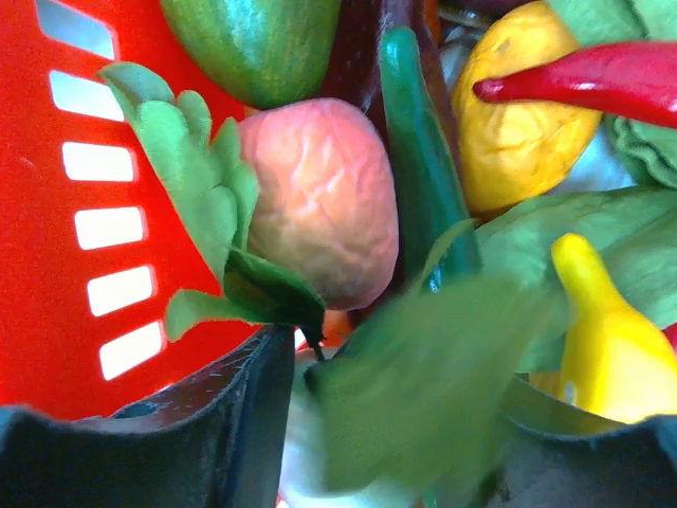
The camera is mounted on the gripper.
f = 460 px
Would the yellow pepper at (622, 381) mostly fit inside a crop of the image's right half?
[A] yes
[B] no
A
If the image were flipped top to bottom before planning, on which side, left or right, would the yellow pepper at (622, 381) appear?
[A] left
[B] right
B
